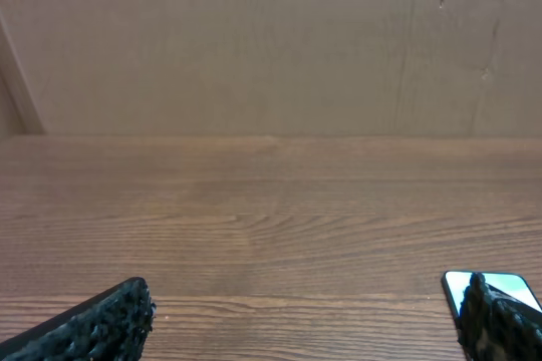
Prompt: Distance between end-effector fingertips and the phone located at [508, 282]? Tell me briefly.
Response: Approximately 28.1 centimetres.

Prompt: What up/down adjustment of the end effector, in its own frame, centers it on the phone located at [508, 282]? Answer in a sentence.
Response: Move 14.4 centimetres down.

